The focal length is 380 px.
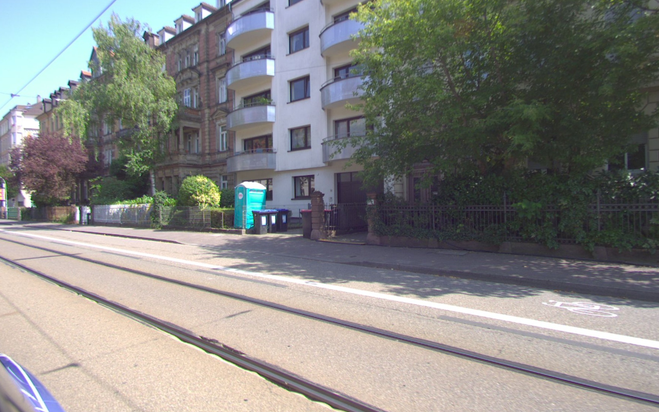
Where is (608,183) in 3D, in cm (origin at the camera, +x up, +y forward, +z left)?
(51, 848, -630)

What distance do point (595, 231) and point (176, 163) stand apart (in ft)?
87.9

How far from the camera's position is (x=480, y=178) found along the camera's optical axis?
1021cm

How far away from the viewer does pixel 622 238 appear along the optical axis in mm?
8129

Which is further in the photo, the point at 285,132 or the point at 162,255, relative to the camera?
the point at 285,132

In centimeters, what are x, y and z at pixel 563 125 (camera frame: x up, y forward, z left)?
(188, 900, -563)

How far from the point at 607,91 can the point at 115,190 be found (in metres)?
35.5

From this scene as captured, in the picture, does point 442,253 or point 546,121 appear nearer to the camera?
point 546,121

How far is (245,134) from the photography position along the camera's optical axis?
2585cm

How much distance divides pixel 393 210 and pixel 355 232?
4176 mm

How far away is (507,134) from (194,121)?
977 inches

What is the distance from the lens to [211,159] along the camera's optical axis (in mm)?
28838

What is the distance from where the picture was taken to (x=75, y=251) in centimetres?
1271

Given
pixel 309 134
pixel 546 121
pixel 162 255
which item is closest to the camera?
pixel 546 121

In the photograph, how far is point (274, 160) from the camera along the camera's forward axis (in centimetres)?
2341

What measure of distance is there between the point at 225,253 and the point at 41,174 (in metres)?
32.8

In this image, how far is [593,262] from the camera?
790 centimetres

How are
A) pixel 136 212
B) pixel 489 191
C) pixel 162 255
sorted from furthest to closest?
1. pixel 136 212
2. pixel 162 255
3. pixel 489 191

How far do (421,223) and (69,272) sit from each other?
408 inches

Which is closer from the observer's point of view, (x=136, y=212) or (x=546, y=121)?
(x=546, y=121)

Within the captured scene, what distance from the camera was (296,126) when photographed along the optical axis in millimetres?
22287

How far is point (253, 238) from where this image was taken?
15.5m

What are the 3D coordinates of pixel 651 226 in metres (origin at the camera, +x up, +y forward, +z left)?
(-0.41, 7.94, -6.79)
